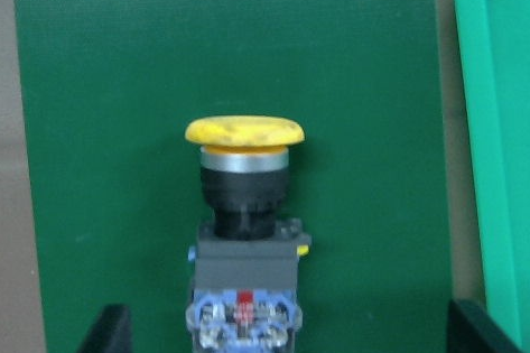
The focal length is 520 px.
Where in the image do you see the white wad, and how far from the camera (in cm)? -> No white wad in view.
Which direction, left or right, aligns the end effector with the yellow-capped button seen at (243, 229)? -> Left.
